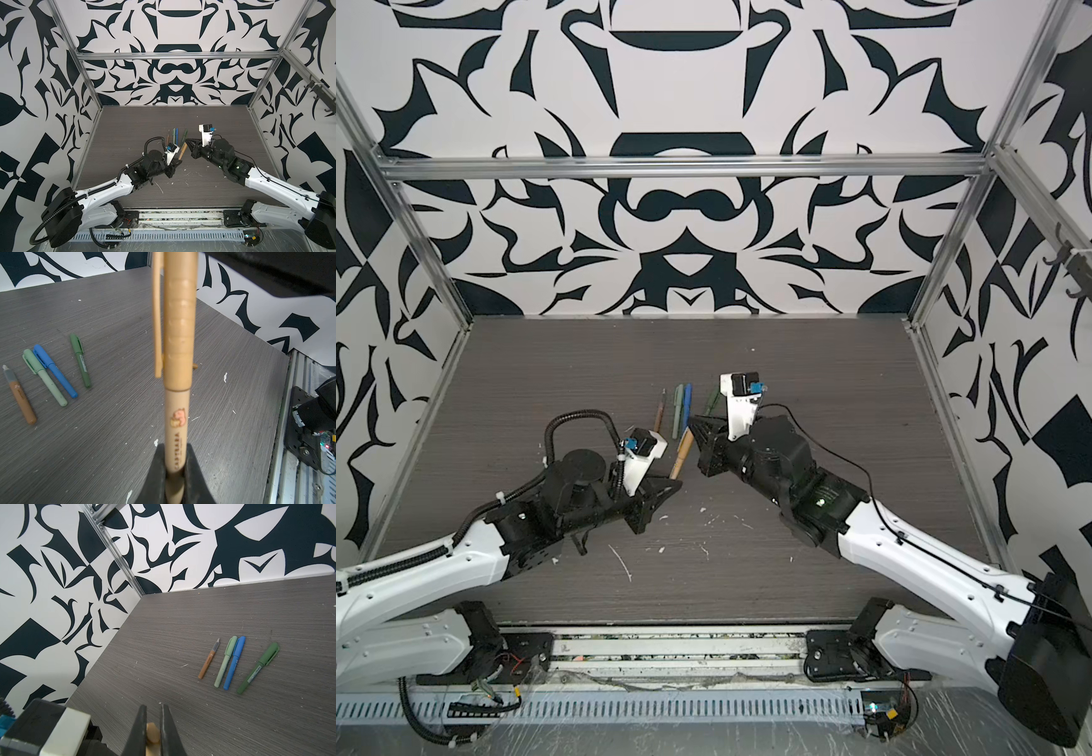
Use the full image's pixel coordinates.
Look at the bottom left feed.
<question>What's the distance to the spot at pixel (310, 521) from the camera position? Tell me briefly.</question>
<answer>Somewhere near 38.4 cm.</answer>
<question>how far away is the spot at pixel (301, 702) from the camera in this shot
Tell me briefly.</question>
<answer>Approximately 27.2 cm.</answer>
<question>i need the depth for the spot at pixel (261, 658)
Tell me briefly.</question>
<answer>Roughly 33.3 cm from the viewpoint.</answer>
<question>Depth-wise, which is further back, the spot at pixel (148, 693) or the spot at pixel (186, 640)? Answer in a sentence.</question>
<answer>The spot at pixel (186, 640) sits farther back.</answer>
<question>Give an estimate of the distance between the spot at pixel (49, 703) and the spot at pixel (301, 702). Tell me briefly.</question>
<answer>About 37.2 cm, straight-line.</answer>
